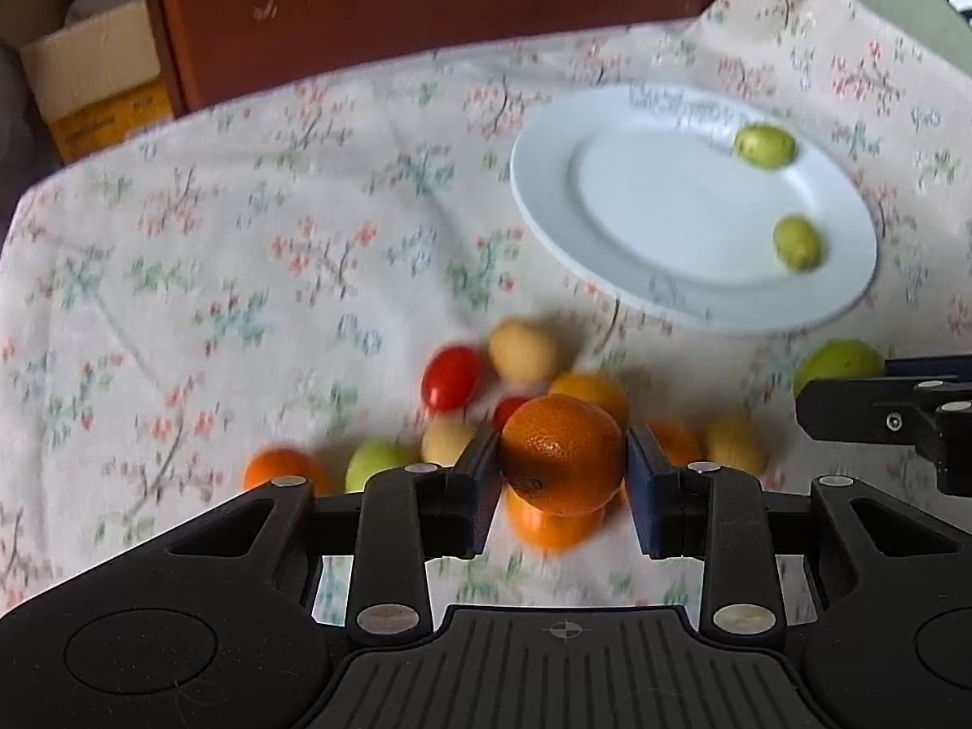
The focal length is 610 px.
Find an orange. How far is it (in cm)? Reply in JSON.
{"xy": [559, 447], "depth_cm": 13.7}
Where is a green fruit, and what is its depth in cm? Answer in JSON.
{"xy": [767, 146], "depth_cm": 33.8}
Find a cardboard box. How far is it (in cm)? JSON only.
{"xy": [93, 76], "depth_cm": 35.3}
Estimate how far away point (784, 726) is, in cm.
4.4
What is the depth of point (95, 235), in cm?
26.4
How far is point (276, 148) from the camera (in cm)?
32.4
